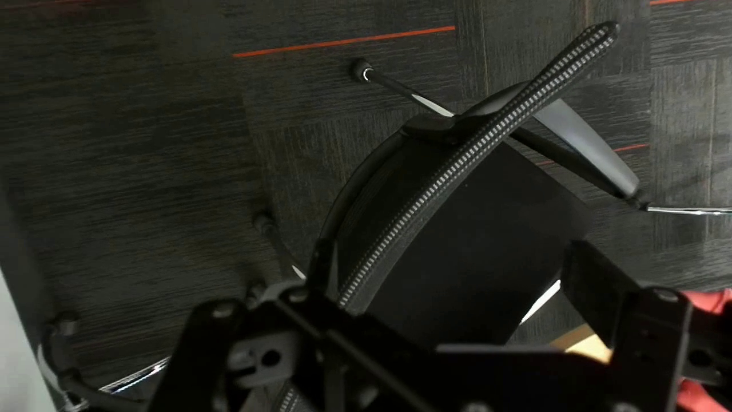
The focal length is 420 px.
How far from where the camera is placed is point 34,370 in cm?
115.7

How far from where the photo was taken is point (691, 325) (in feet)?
0.371

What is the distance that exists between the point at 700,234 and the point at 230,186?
62.88 inches

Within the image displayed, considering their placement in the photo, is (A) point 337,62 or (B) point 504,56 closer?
(A) point 337,62

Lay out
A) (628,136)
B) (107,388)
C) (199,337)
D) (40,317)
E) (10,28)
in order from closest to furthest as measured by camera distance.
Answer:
(199,337) < (10,28) < (40,317) < (107,388) < (628,136)

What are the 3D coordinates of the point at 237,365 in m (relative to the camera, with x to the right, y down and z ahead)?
(-0.033, 0.040, 0.106)

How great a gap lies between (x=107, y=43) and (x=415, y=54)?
797 millimetres

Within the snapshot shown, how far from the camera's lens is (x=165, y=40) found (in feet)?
3.517

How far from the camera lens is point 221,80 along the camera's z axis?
111.5 cm

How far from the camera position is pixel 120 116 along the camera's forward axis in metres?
1.097

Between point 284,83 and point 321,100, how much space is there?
0.358 feet

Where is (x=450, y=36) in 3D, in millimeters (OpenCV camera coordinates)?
(228, -486, 1187)

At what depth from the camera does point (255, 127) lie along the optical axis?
3.795 ft

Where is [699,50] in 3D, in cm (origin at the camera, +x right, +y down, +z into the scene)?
(103.8, -49.7, 132.7)

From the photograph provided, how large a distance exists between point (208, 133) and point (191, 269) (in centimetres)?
39.8

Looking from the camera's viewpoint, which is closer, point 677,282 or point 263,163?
point 263,163

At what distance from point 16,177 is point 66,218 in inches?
5.97

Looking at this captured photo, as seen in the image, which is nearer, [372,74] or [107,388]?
[372,74]

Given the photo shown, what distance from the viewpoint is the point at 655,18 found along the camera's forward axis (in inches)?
50.32

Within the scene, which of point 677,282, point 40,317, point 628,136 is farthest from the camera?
point 677,282

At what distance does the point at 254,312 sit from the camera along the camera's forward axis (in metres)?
0.115

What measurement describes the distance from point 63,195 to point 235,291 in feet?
1.707

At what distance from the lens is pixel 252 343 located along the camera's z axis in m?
0.109
